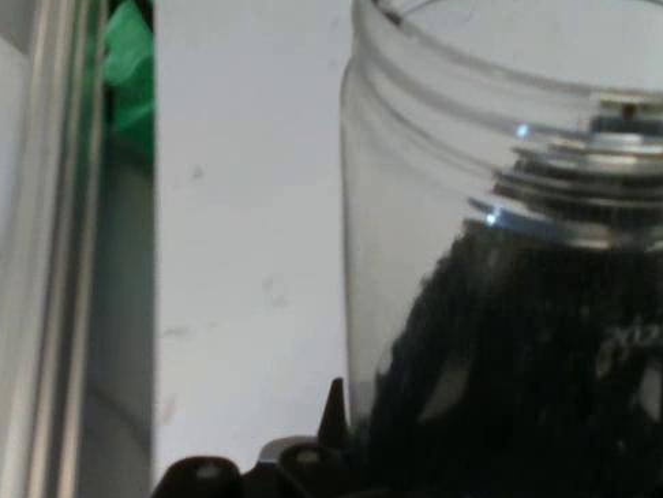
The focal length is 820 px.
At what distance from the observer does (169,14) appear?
743 millimetres

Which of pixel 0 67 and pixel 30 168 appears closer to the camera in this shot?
pixel 30 168

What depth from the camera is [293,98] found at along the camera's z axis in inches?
23.45

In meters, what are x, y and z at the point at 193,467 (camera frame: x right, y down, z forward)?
(-0.022, 0.035, 0.130)

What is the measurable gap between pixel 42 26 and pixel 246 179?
1.422 ft

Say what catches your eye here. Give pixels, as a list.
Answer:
- jar [549, 288]

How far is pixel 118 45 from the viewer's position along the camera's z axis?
34.49 inches

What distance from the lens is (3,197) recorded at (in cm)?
76.8

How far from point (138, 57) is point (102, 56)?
0.211 ft

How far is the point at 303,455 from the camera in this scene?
0.13 meters

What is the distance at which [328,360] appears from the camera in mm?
470

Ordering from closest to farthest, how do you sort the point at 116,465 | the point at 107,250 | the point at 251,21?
the point at 251,21
the point at 116,465
the point at 107,250

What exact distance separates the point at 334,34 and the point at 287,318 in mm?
225

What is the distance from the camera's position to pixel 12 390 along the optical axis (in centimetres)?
61.7

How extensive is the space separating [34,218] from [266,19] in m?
0.27

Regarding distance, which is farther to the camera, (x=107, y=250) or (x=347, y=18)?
(x=107, y=250)

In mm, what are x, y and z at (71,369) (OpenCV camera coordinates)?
(-206, 95, 651)

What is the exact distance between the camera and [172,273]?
57.5cm
